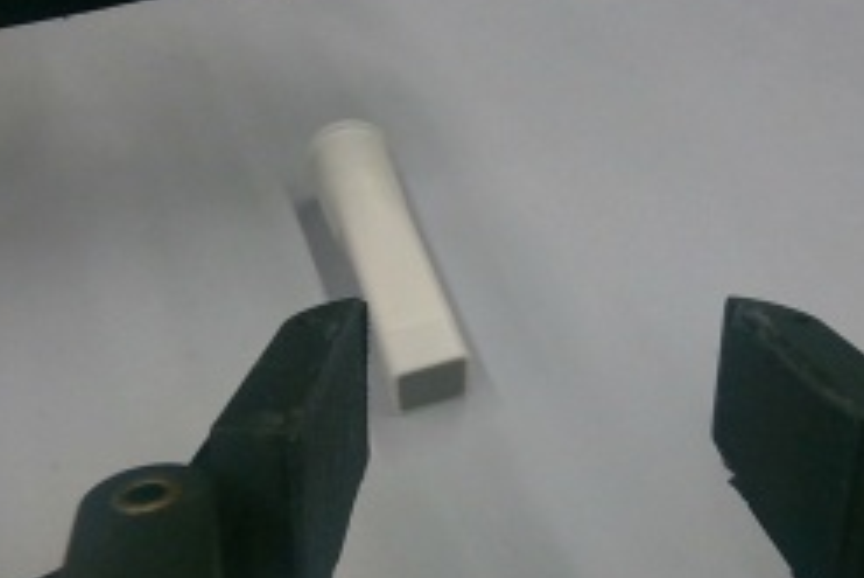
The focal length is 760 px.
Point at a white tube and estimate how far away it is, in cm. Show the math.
Pixel: (418, 338)
Endpoints: (357, 273), (423, 249)
Size in the image = √((423 − 357)² + (273 − 249)²) = 70 px
Actual size ≈ 1.8 cm
Depth = focal length × actual size / size in the image = 760 × 1.8 / 70 = 19.5 cm
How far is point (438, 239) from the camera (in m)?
0.23
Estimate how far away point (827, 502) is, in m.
0.08
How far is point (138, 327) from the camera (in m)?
0.21
